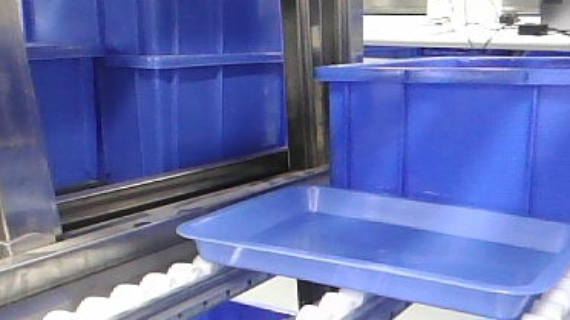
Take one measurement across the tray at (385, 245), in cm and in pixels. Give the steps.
Physical size: about 32.4 cm
Edges: (211, 216), (562, 276)
Size in the image = sqrt((562 - 211)^2 + (276 - 216)^2) = 356 px
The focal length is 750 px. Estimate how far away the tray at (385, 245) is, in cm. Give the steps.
Distance from the camera = focal length * physical size / size in the image = 750 * 32.4 / 356 = 68.3 cm
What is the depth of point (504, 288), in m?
0.537
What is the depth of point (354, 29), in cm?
102.0
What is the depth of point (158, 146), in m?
0.937
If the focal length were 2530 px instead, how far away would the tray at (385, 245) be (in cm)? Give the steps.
Distance from the camera = focal length * physical size / size in the image = 2530 * 32.4 / 356 = 230.3 cm
